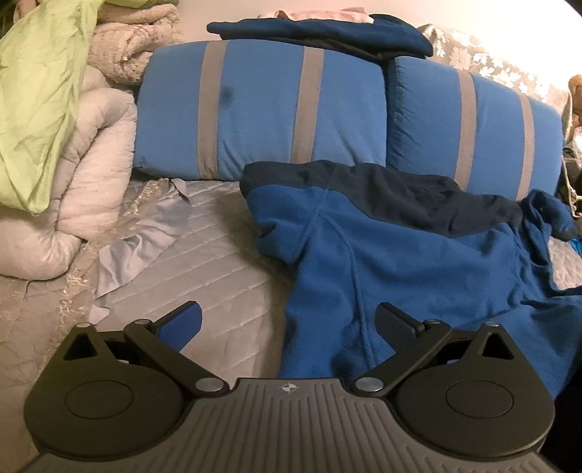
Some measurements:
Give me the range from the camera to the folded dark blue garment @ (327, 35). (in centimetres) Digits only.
42.4
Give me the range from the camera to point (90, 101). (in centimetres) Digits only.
31.8
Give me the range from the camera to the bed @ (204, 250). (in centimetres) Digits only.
40.0
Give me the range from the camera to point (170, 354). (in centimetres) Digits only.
7.1
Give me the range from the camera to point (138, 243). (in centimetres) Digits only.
37.9
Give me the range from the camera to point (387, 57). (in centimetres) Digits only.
45.0
